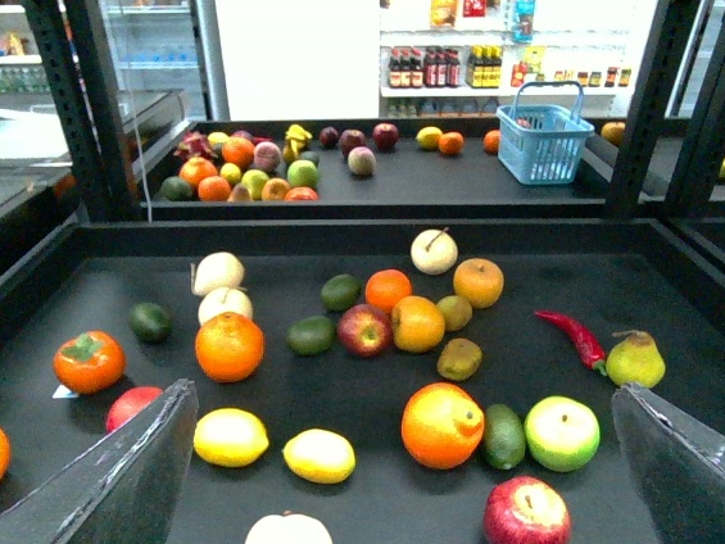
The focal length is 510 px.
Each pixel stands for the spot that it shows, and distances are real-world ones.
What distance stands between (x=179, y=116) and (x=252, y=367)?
128.1cm

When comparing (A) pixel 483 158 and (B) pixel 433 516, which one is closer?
(B) pixel 433 516

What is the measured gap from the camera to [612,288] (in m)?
0.94

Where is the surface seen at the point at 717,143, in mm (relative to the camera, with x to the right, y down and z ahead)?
(709, -257, 1021)

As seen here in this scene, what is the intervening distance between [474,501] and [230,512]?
0.877 feet

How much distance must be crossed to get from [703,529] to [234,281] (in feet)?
2.84

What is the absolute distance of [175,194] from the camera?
4.175 ft

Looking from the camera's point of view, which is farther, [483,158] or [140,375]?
[483,158]

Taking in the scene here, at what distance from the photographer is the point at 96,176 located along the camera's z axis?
99.3 centimetres

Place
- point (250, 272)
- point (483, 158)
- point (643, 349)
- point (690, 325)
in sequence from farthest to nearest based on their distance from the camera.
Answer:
point (483, 158), point (250, 272), point (690, 325), point (643, 349)

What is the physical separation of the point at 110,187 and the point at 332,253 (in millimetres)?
468

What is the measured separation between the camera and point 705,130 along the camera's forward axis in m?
1.02

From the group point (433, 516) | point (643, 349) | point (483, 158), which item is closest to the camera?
point (433, 516)

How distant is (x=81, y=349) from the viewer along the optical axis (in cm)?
67.8

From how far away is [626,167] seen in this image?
3.499 ft

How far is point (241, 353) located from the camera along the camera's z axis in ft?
2.29

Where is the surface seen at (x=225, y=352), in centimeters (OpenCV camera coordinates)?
(-18.7, 10.9, 69.2)

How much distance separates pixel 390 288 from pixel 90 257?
65.9 centimetres

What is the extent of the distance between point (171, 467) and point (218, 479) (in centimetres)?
55.6

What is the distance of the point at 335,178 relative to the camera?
1462 millimetres

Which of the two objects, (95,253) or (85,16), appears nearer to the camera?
(85,16)

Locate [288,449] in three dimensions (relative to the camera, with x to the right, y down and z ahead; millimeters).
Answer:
(-87, 207, 587)

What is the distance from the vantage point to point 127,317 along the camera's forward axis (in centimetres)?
87.8
